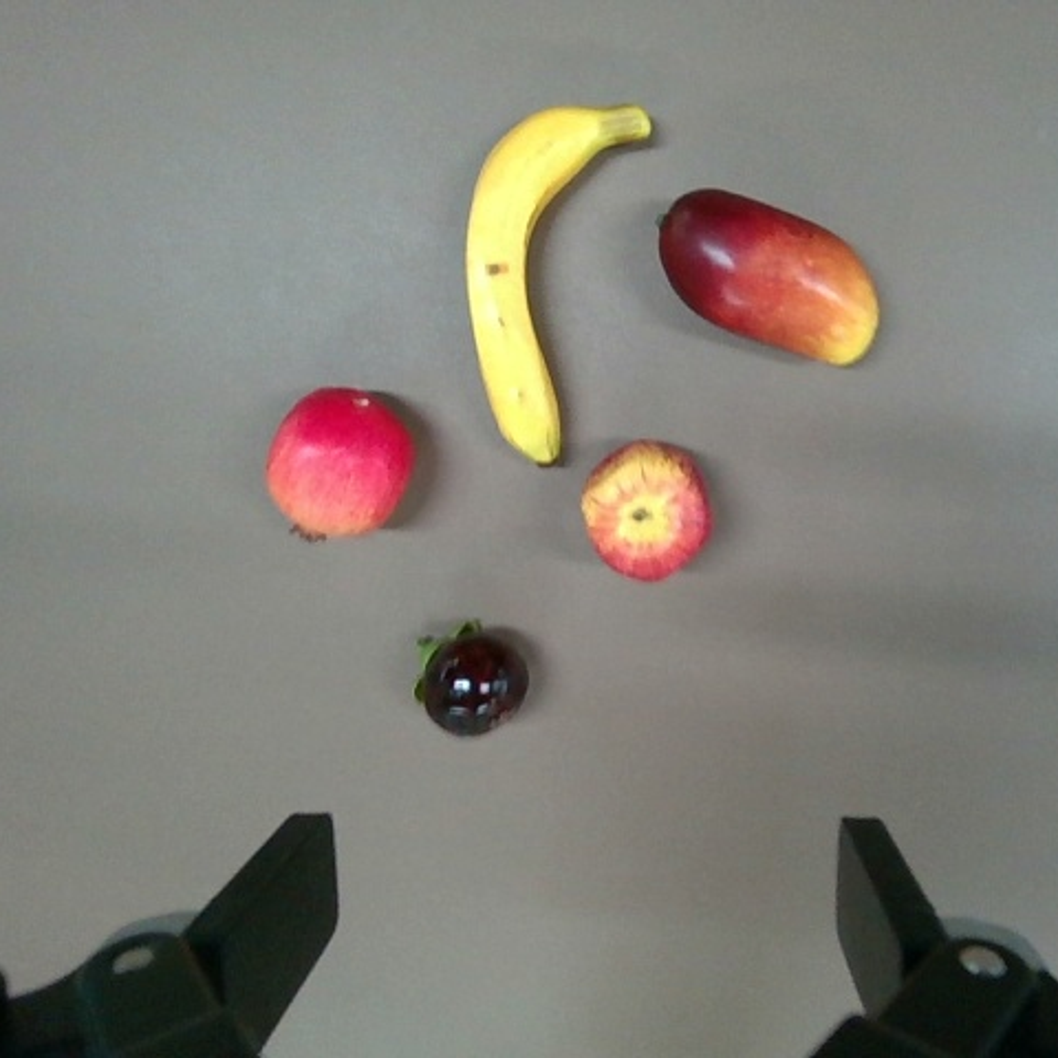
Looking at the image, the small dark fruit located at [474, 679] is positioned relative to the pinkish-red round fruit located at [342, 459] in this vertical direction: down.
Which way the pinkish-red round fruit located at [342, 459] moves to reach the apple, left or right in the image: right.
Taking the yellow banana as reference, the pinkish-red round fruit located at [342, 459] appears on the left side in the photo.
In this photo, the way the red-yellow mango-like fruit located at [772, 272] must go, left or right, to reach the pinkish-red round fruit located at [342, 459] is left.
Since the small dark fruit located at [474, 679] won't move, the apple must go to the left in the image to meet it.
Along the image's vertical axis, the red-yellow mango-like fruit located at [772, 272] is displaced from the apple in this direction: up.
